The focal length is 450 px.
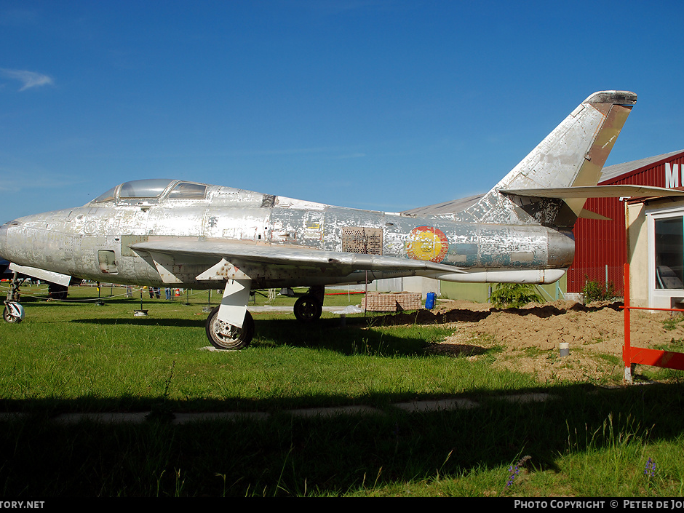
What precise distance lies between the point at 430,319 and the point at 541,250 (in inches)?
158

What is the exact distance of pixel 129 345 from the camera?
25.7 ft

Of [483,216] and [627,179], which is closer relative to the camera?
[483,216]

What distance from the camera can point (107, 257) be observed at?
906 cm

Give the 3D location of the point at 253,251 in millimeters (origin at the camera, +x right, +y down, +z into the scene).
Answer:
(-1513, -86, 7670)

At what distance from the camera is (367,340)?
358 inches

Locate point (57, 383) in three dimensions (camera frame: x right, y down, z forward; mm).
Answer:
(-3267, 1455, 5107)

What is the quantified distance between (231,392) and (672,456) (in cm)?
412

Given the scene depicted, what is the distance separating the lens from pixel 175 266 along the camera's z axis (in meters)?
8.80

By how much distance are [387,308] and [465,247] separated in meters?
9.23

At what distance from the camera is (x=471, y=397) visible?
5.15m

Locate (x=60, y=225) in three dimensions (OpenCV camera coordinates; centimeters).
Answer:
(-594, -66, 938)

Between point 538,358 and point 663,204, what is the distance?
17.2 ft

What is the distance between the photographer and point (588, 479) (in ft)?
10.5

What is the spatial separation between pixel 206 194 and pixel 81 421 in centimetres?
622

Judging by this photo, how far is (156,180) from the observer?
9562mm

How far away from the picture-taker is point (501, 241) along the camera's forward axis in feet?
30.7

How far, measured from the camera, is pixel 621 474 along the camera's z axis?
129 inches

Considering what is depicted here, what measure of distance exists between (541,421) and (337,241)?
5.31 m

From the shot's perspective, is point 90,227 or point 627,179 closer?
point 90,227

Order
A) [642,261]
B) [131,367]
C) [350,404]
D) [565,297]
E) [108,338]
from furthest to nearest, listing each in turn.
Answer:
[565,297] → [642,261] → [108,338] → [131,367] → [350,404]

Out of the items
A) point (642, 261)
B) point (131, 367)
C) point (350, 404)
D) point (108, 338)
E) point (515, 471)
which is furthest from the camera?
point (642, 261)

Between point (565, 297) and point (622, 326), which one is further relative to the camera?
point (565, 297)
